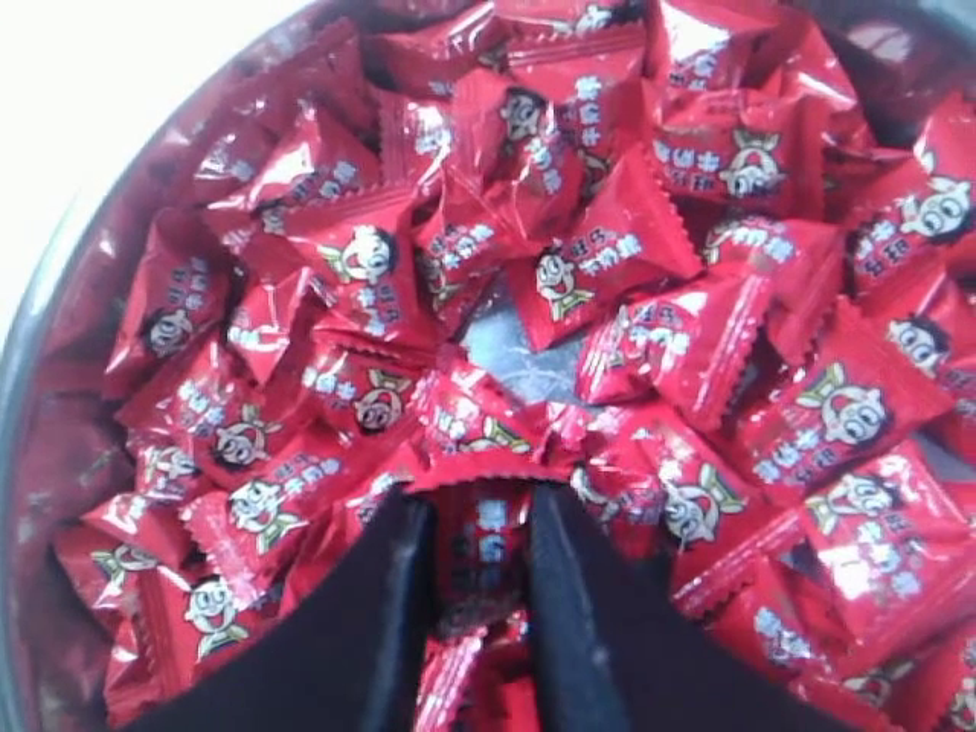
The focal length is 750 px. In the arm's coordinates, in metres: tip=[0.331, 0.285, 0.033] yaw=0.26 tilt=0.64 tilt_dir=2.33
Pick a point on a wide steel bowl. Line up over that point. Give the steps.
Wide steel bowl: pixel (63, 456)
Going straight down, the gripper lands at: (482, 534)
Error right in the picture ≈ -0.109 m
Error up in the picture ≈ 0.014 m
Picture right, in the arm's axes = (cos(yaw), sin(yaw)) = (cos(0.26), sin(0.26)) = (0.966, 0.257)
Picture up, in the arm's axes = (-sin(yaw), cos(yaw)) = (-0.257, 0.966)
Move = error right × picture right + error up × picture up = -0.109 × (0.966, 0.257) + 0.014 × (-0.257, 0.966) = (-0.109, -0.014) m
New position = tip + move = (0.331, 0.285) + (-0.109, -0.014) = (0.222, 0.271) m
Distance to move = √((-0.109)² + (-0.014)²) = 0.110 m
Lined up to begin with (within 0.02 m)? 0.110 ≥ 0.02, so no
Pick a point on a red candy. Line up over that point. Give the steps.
Red candy: pixel (177, 301)
Going straight down, the gripper lands at: (482, 534)
Error right in the picture ≈ -0.084 m
Error up in the picture ≈ 0.049 m
Picture right, in the arm's axes = (cos(yaw), sin(yaw)) = (cos(0.26), sin(0.26)) = (0.966, 0.257)
Picture up, in the arm's axes = (-sin(yaw), cos(yaw)) = (-0.257, 0.966)
Move = error right × picture right + error up × picture up = -0.084 × (0.966, 0.257) + 0.049 × (-0.257, 0.966) = (-0.094, 0.026) m
New position = tip + move = (0.331, 0.285) + (-0.094, 0.026) = (0.237, 0.311) m
Distance to move = √((-0.094)² + 0.026²) = 0.098 m
Lined up to begin with (within 0.02 m)? 0.098 ≥ 0.02, so no
